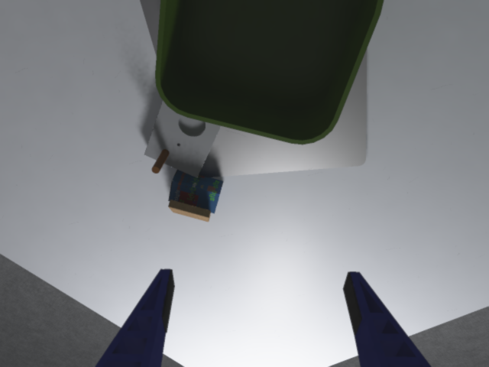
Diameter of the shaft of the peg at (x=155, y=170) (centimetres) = 1
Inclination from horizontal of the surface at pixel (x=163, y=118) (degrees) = 0
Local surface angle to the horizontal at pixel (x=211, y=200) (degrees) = 0
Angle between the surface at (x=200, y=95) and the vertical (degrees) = 0
